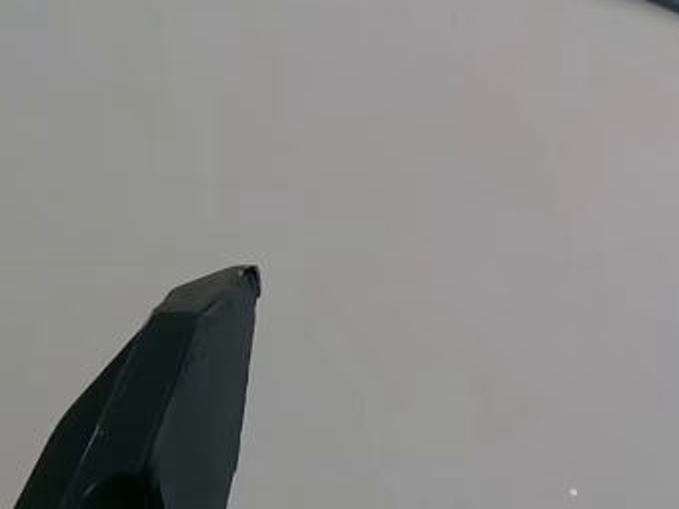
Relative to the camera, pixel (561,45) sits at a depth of 37.4 cm.
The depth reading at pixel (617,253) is 29.6 cm.
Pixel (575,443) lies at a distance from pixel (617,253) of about 8.7 cm.
